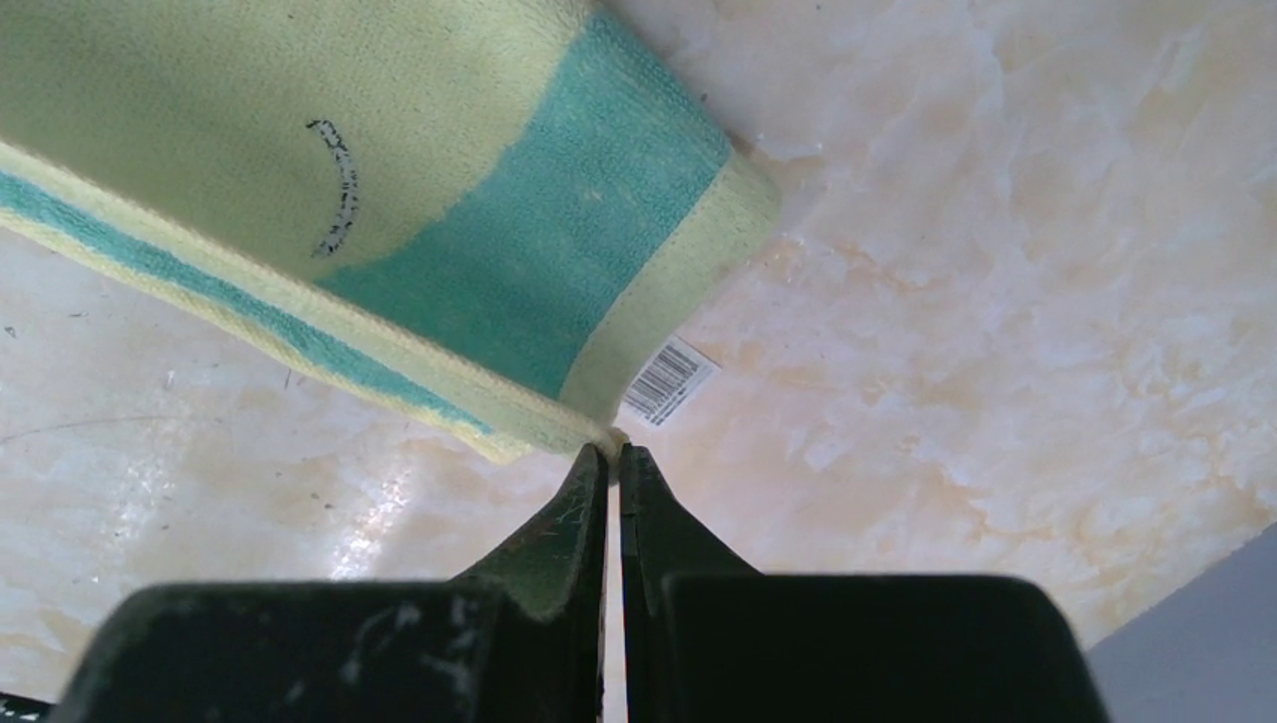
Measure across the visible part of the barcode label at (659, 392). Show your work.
Actual span ≈ 2.8 cm
Endpoints: (639, 416), (696, 350)
Apparent span = √((696 − 639)² + (416 − 350)²) = 87 px
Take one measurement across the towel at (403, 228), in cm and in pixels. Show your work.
Actual span ≈ 18.0 cm
Endpoints: (15, 228), (768, 228)
Apparent span = 768 − 15 = 753 px
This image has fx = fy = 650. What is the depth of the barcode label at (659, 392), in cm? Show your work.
Depth = focal length × actual span / apparent span = 650 × 2.8 / 87 = 20.9 cm
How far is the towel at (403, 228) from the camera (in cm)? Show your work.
Depth = focal length × actual span / apparent span = 650 × 18.0 / 753 = 15.5 cm
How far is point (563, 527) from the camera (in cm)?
9.3
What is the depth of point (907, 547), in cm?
25.7
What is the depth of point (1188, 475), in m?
0.255
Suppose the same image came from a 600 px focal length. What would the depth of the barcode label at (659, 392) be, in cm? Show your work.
Depth = focal length × actual span / apparent span = 600 × 2.8 / 87 = 19.3 cm
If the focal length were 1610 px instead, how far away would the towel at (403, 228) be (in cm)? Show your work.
Depth = focal length × actual span / apparent span = 1610 × 18.0 / 753 = 38.5 cm
